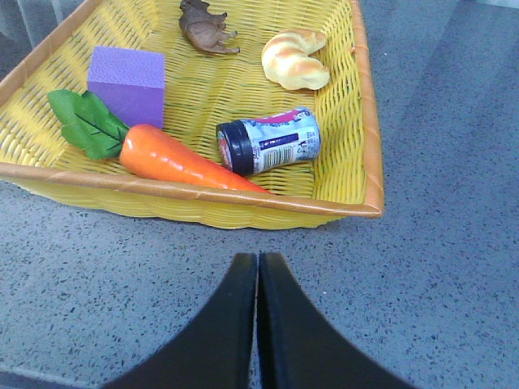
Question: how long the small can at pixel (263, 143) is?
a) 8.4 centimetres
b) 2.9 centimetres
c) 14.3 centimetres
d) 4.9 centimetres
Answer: a) 8.4 centimetres

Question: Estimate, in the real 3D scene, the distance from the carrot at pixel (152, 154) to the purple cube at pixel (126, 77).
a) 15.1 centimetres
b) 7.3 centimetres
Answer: b) 7.3 centimetres

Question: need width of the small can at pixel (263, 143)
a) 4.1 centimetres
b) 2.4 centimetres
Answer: a) 4.1 centimetres

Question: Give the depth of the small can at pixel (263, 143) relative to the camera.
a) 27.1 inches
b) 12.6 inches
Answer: b) 12.6 inches

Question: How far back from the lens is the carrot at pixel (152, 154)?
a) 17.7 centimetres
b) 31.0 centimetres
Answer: b) 31.0 centimetres

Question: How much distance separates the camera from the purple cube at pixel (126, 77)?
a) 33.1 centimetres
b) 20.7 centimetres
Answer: a) 33.1 centimetres

